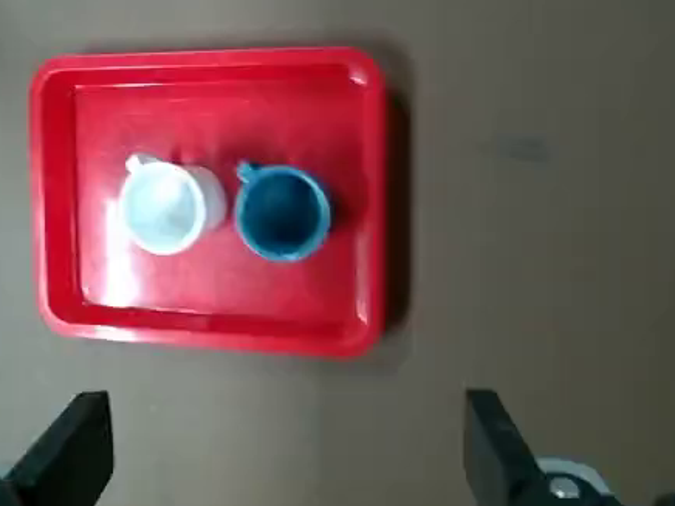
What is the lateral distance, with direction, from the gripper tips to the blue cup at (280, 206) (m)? left: 0.033 m
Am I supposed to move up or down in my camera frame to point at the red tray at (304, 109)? up
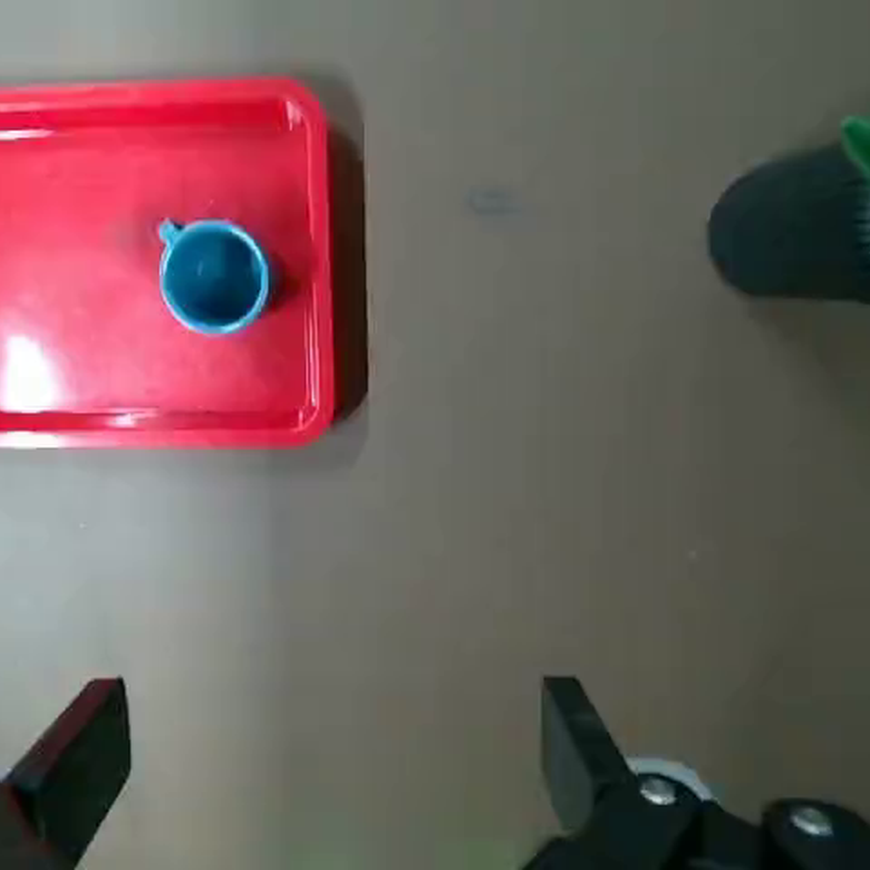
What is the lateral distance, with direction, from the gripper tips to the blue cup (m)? left: 0.118 m
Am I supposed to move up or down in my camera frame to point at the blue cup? up
